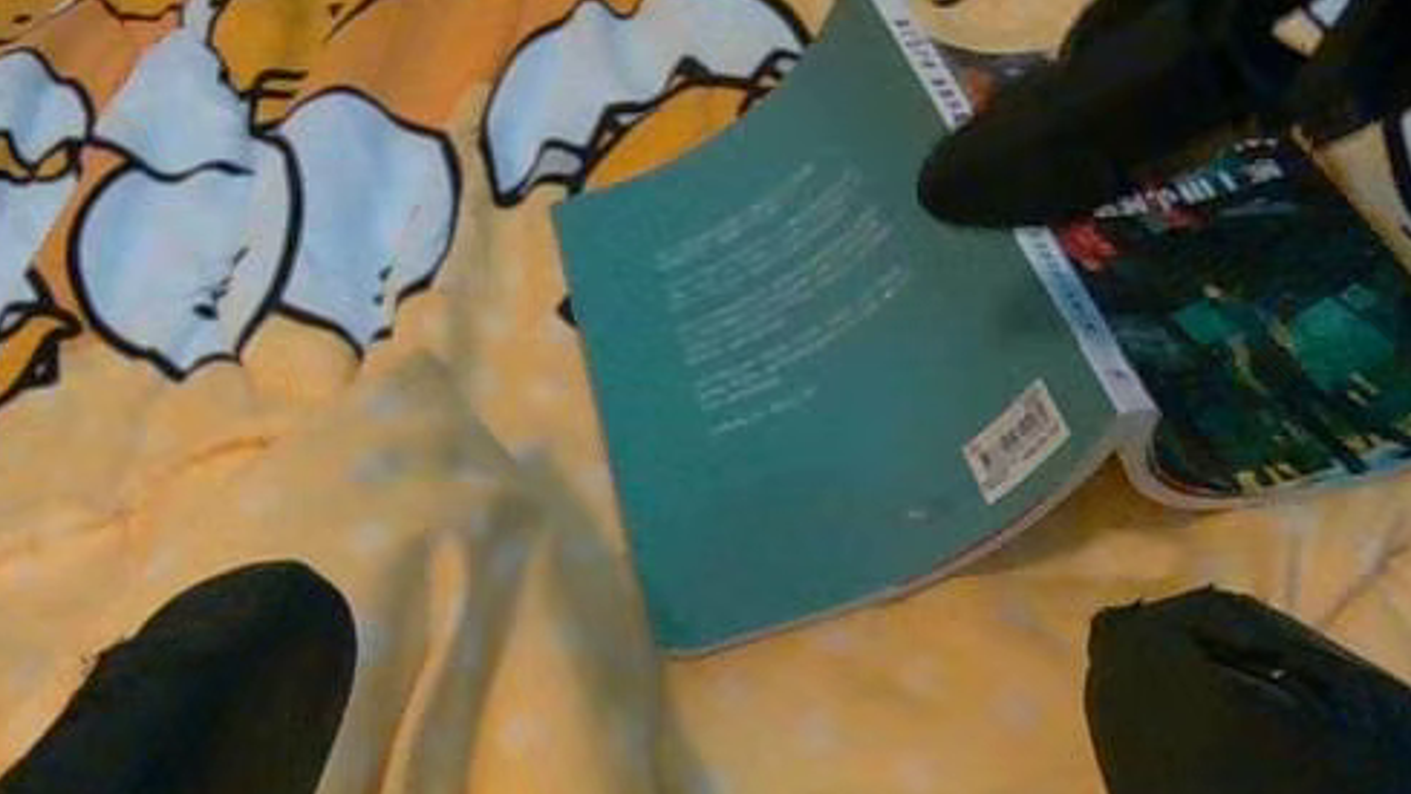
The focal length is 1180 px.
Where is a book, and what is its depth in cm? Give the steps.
Pixel: (849, 385)
Edges: (585, 357), (1310, 165)
Apparent size = sqrt((1310 - 585)^2 + (357 - 165)^2) = 750 px
Actual size ≈ 23.2 cm
Depth = focal length * actual size / apparent size = 1180 * 23.2 / 750 = 36.5 cm
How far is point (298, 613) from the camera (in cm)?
9.0
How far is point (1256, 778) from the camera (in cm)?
7.7
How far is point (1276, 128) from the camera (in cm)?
18.4
